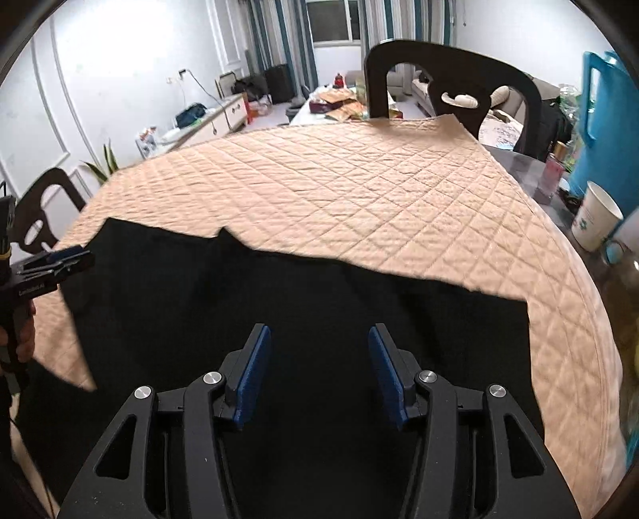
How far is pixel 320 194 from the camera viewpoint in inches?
10.10

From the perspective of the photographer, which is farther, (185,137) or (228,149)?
(185,137)

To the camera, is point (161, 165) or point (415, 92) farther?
point (415, 92)

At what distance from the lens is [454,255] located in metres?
0.186

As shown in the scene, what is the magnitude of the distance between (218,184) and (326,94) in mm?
1331

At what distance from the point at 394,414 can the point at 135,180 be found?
1.892ft

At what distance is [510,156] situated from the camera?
12.64 inches

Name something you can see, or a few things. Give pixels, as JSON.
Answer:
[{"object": "paper cup", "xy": [595, 216]}, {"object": "dark chair", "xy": [451, 72]}]

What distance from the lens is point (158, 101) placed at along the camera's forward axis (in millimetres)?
1471

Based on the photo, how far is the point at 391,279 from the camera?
0.169 metres

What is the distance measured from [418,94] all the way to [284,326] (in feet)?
10.024

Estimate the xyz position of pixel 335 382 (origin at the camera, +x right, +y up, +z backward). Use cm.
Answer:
(1.1, -6.6, -13.1)

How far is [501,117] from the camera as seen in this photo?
128.3 centimetres

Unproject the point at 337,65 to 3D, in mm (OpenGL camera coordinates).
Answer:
(327, 3149, -2865)

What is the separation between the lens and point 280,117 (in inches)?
104.75

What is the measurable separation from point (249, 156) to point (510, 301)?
1.237ft

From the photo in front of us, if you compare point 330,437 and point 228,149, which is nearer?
point 330,437

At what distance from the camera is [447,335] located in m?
0.134
